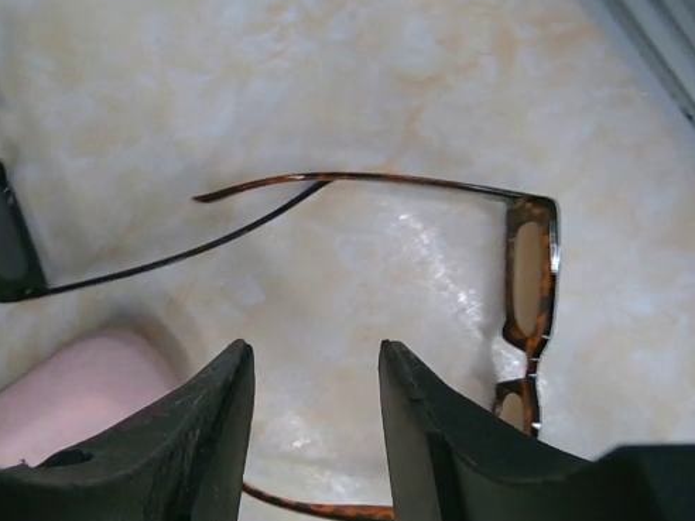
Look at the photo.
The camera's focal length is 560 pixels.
What is the distance between the camera and the spot at (x=589, y=444)?
1) 10.6 inches 2) 17.5 inches
Answer: 1
The spot at (x=2, y=380) is how far from the camera?
1) 10.0 inches 2) 4.6 inches
Answer: 1
From this vantage point, how far off is the spot at (x=295, y=497)?
1) 10.3 inches 2) 18.2 inches
Answer: 1
how far away is the spot at (x=551, y=40) from the camera in this shot
1) 17.7 inches 2) 10.5 inches
Answer: 2
Not the pixel distance, the real one: how far is the spot at (x=2, y=380) from the spot at (x=41, y=188)?
1) 7.3 inches 2) 3.7 inches
Answer: 2
How far is the spot at (x=69, y=48) from where the picture was taken?
1) 4.6 inches 2) 21.6 inches 3) 10.0 inches 4) 2.1 inches
Answer: 3
What distance is the spot at (x=41, y=188) from the camera at?
1) 5.9 inches 2) 3.4 inches 3) 2.0 inches 4) 10.0 inches
Answer: 4
